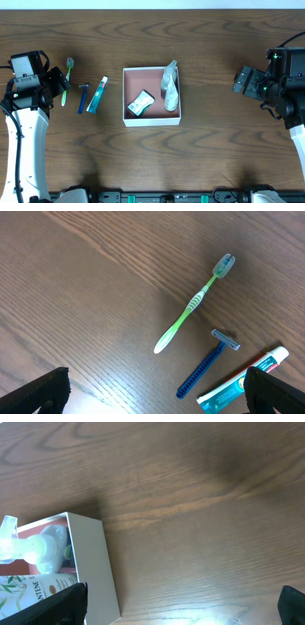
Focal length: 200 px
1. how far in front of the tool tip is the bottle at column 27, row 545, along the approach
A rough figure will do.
about 14 cm
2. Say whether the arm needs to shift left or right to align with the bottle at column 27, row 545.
left
